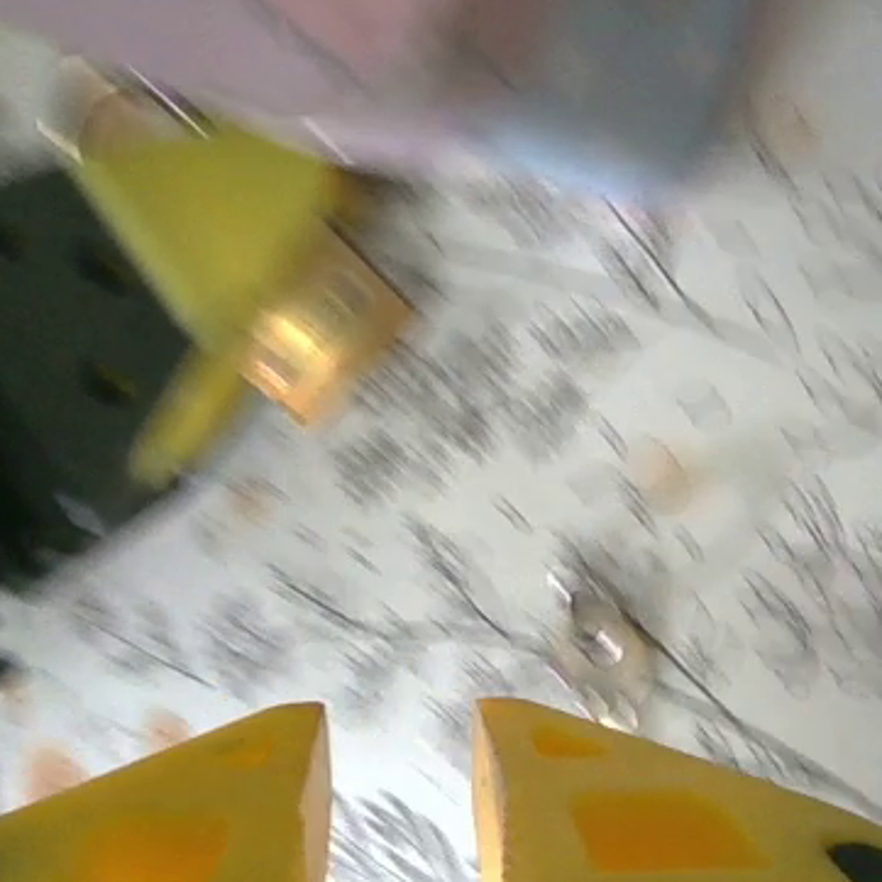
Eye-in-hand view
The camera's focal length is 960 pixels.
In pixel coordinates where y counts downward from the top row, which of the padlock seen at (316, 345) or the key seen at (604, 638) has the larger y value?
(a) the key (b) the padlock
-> a
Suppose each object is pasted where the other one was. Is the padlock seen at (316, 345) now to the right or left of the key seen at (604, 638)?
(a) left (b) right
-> b
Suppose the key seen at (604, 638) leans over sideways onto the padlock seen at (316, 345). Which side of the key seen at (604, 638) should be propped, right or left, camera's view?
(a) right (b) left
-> b
